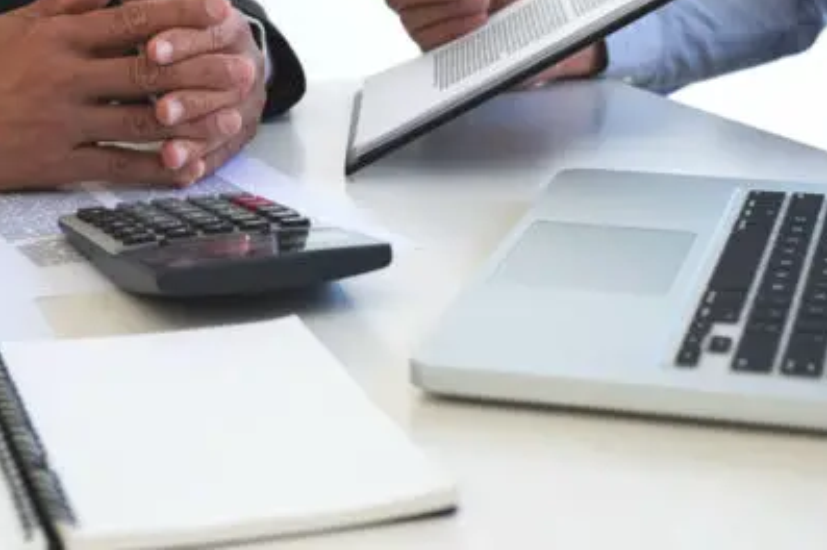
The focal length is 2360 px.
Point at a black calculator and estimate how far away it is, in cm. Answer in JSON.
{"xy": [217, 244], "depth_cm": 96.8}
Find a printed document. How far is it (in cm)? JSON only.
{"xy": [580, 7], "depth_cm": 117.3}
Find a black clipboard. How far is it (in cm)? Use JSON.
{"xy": [584, 38], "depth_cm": 110.4}
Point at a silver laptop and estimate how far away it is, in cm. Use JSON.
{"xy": [769, 307], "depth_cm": 88.6}
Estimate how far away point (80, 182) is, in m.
1.170
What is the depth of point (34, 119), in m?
1.149
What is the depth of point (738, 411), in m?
0.828
